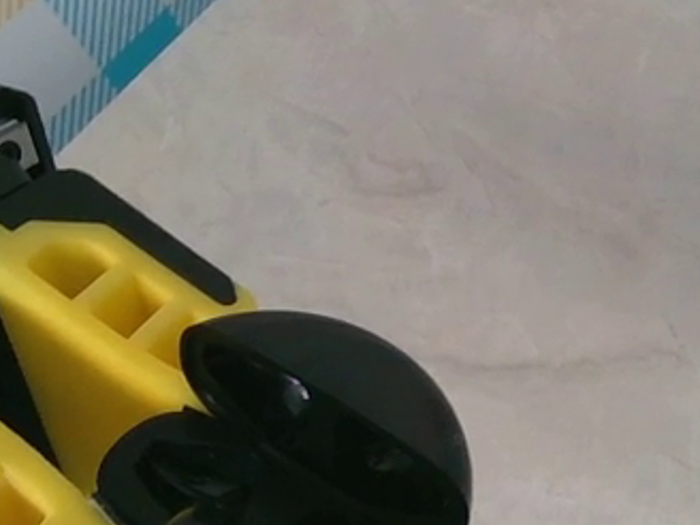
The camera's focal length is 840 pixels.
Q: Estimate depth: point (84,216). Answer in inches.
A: 5.7 inches
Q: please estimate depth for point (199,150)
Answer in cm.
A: 68.0 centimetres
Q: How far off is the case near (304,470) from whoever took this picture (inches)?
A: 4.6 inches
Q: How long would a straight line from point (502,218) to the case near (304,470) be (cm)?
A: 44.2 centimetres
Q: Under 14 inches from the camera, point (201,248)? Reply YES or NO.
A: NO
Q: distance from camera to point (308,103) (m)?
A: 0.668 metres
